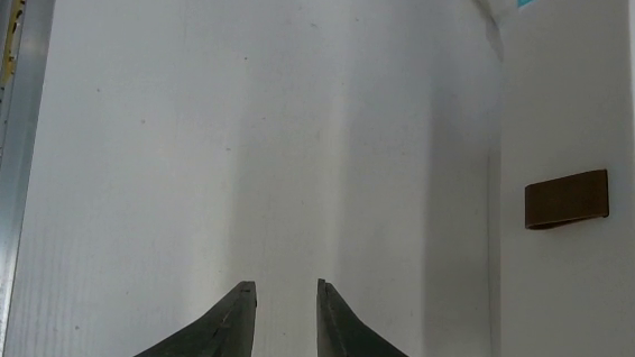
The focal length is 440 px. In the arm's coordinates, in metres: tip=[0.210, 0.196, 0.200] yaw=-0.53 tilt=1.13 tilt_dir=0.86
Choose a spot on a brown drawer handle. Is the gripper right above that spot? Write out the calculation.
Brown drawer handle: at (578, 198)
Spot straight below the gripper: (203, 315)
Offset right in the picture ~ 0.124 m
Offset up in the picture ~ 0.044 m
Picture right, in the arm's axes = (cos(yaw), sin(yaw)) = (cos(-0.53), sin(-0.53)) = (0.863, -0.506)
Picture up, in the arm's axes = (-sin(yaw), cos(yaw)) = (0.506, 0.863)
Move = offset right * picture right + offset up * picture up = 0.124 * (0.863, -0.506) + 0.044 * (0.506, 0.863) = (0.129, -0.025) m
Target = tip + move = (0.210, 0.196) + (0.129, -0.025) = (0.339, 0.171) m
Distance to move = sqrt(0.129**2 + (-0.025)**2) = 0.131 m
Lined up (within 0.02 m)? 0.131 >= 0.02, so no
